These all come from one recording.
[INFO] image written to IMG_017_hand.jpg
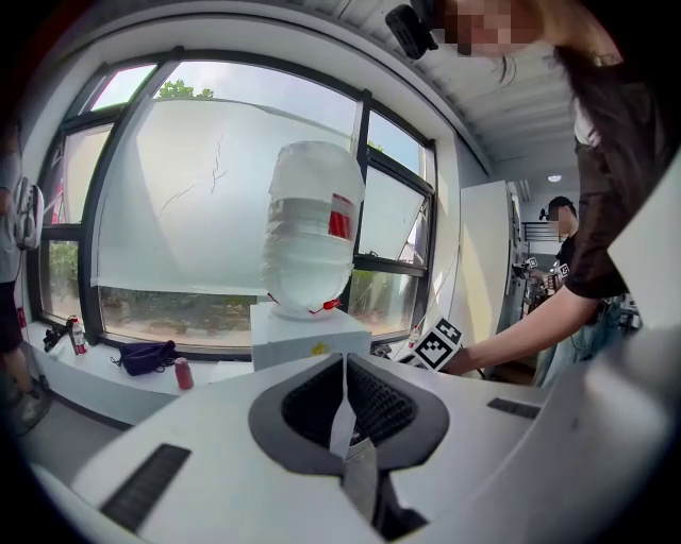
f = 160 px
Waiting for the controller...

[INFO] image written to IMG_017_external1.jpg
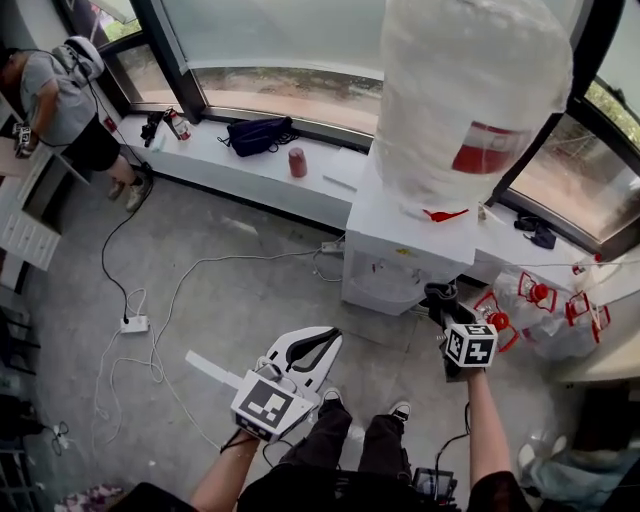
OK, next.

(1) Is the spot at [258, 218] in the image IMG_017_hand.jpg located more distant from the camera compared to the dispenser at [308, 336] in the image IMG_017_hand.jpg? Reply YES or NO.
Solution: YES
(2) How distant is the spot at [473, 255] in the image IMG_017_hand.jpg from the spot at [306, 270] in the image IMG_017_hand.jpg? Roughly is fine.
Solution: 141 cm
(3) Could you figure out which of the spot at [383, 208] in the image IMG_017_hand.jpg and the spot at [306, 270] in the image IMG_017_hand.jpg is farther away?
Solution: the spot at [383, 208] in the image IMG_017_hand.jpg
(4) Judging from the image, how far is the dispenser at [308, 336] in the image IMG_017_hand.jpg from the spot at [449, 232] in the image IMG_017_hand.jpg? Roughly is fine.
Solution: 156 cm
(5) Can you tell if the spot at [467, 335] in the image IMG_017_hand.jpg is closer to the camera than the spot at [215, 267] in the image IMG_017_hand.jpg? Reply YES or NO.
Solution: NO
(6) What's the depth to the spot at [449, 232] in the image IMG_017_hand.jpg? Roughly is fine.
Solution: 133 cm
